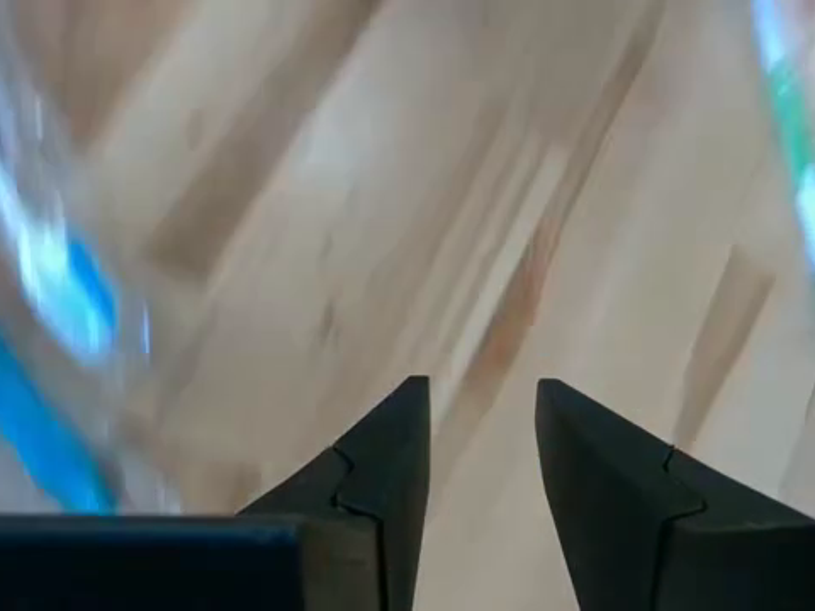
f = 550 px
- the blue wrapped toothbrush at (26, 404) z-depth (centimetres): 14
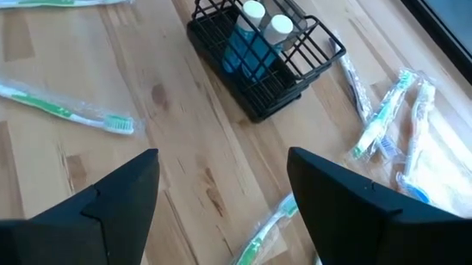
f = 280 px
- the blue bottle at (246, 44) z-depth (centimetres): 28
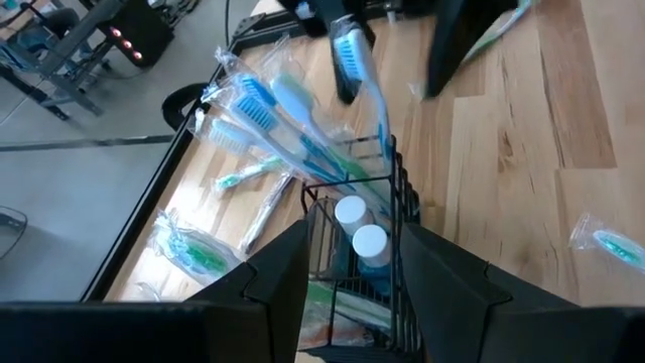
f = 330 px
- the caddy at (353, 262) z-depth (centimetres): 23
